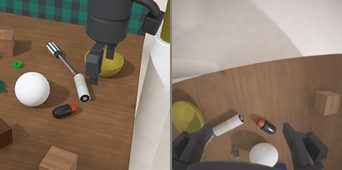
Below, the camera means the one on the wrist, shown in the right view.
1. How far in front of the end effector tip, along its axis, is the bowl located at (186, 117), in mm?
90 millimetres
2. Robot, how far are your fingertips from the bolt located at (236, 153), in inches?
6.3 inches
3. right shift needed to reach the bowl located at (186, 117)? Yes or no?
No
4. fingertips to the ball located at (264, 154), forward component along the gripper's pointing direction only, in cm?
4.3 centimetres
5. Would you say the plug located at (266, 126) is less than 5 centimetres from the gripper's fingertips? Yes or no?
No
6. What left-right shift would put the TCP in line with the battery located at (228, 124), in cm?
4.3 centimetres left
